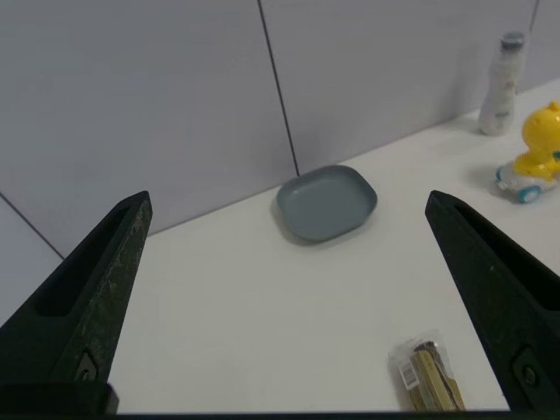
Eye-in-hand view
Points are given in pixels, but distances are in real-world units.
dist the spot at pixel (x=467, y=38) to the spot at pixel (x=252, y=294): 0.482 m
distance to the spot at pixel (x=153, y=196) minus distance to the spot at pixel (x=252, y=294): 0.077 m
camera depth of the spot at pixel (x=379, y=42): 0.521 m
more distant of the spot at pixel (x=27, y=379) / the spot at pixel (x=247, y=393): the spot at pixel (x=247, y=393)
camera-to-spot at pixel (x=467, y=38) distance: 0.563 m
